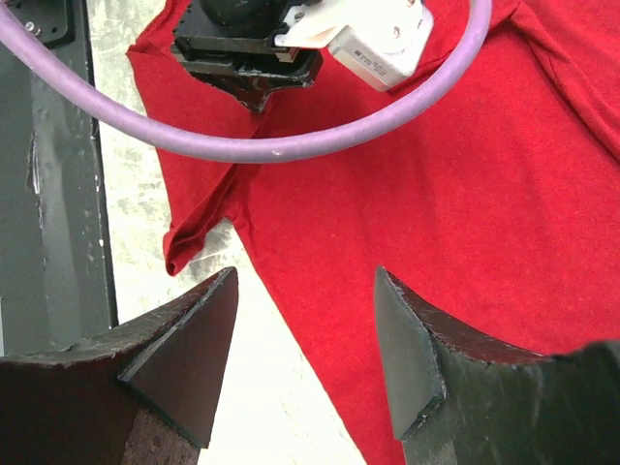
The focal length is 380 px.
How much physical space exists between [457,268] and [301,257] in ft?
0.40

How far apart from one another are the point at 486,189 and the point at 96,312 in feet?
1.15

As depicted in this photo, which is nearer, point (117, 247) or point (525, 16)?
point (525, 16)

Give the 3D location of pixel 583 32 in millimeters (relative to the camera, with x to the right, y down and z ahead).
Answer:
(199, -149, 283)

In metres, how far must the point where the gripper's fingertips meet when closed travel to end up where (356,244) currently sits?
0.16

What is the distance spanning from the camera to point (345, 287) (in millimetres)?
303

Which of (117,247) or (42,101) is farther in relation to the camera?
(42,101)

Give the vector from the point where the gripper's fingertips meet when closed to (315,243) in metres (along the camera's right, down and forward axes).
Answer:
(0.003, -0.008, 0.162)

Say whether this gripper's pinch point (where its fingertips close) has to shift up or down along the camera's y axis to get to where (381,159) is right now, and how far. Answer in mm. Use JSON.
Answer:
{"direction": "up", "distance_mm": 76}

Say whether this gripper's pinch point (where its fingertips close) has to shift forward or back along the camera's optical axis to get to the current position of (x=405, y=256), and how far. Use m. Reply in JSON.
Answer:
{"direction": "forward", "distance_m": 0.147}

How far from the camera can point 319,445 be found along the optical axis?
0.30 m

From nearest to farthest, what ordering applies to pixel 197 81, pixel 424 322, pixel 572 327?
pixel 424 322 → pixel 572 327 → pixel 197 81

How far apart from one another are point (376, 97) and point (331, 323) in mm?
187

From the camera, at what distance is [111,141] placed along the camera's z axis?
364mm

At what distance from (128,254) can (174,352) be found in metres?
0.30

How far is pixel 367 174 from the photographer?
309mm

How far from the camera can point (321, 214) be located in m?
0.31

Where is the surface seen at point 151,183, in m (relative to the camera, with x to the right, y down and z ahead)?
(-0.153, -0.044, 0.350)

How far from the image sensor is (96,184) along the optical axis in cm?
36.1

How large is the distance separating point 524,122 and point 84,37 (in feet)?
1.39

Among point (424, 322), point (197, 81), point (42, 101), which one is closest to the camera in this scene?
point (424, 322)

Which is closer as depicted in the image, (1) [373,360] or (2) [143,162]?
(1) [373,360]

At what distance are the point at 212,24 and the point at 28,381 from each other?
0.22 meters

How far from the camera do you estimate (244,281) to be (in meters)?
0.32

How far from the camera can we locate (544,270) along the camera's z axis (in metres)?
0.28

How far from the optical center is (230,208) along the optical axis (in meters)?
0.32

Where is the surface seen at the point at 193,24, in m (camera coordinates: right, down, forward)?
(-0.075, -0.124, 0.227)
